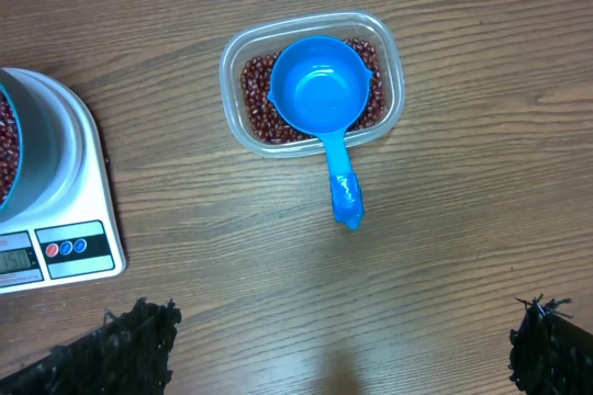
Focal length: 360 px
1. remaining end effector advance to the bowl @ (x=267, y=38)? Answer in a sentence.
The forward distance from the fingertips along the tool axis to the bowl @ (x=267, y=38) is 276 mm.
2. How far to the side of the end effector does the scale @ (x=59, y=237) lie? Answer in a sentence.
Centering the tool tip on the scale @ (x=59, y=237) calls for a sideways translation of 298 mm to the left.
3. What lateral offset do the fingertips have to make up to be aligned with the blue scoop @ (x=321, y=75)? Answer in a sentence.
Compared with the fingertips, the blue scoop @ (x=321, y=75) sits off to the side by 29 mm to the left.
4. please estimate depth for the scale @ (x=59, y=237)
Answer in a sentence.
The distance between the lens and the scale @ (x=59, y=237) is 362 mm.
5. Must the end effector translate rightward to align with the bowl @ (x=267, y=38)?
Nope
6. Vertical offset of the blue scoop @ (x=321, y=75) w.r.t. gripper axis, end-effector frame. Answer in a sentence.
In the gripper's frame, the blue scoop @ (x=321, y=75) sits relative to its pointing line, up or down, at 34 mm up.
